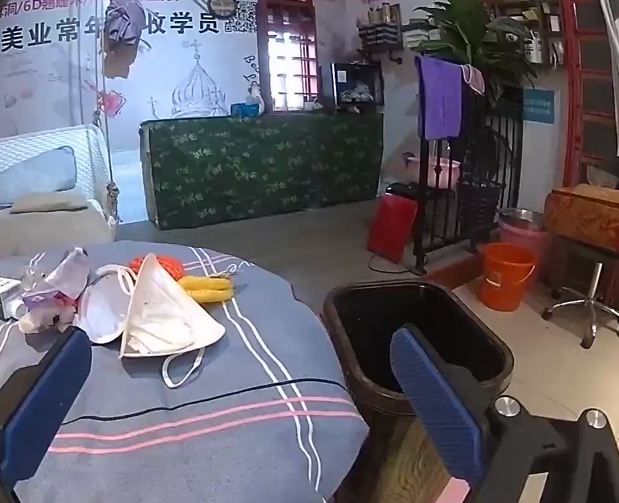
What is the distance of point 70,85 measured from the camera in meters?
2.032

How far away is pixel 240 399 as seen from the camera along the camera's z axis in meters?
0.289

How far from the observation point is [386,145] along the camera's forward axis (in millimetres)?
3079

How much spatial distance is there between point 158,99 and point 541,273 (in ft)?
9.339

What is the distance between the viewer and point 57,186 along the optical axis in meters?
1.591

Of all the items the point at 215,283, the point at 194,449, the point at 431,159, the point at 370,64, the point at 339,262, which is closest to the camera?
the point at 194,449

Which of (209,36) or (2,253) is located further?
(209,36)

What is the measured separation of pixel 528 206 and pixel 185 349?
2390 mm

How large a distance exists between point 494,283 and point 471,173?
75.2 cm

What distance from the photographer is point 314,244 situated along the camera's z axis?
2136 mm

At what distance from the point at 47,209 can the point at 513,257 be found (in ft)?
7.430

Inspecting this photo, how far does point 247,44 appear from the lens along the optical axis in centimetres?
263.6

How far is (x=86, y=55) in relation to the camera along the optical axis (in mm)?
2017

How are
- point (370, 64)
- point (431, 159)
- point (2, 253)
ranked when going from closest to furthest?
point (2, 253) < point (431, 159) < point (370, 64)

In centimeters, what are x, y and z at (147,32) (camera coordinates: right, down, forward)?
(-114.5, -162.4, 220.0)

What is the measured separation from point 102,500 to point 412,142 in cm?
301.9

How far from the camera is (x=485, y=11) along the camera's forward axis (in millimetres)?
1686

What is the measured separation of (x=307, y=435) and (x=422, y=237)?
1511 millimetres

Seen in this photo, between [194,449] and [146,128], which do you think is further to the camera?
[146,128]

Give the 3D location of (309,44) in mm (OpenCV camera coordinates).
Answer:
(61, -1758, 2825)

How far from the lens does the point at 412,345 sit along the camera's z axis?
0.101 meters

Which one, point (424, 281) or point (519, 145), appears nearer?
point (424, 281)

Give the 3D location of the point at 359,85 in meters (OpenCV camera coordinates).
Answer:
(0.470, -1.397, 2.926)
